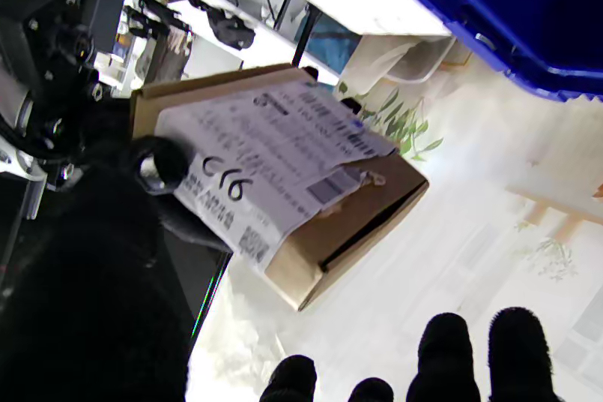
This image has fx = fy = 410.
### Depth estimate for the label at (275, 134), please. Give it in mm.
Somewhere near 191mm.

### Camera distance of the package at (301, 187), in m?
The depth is 0.176m.

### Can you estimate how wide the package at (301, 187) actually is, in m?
0.114m wide.

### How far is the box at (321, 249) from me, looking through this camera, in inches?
It's roughly 6.3in from the lens.

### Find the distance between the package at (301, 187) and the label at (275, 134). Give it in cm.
Around 3.3cm.

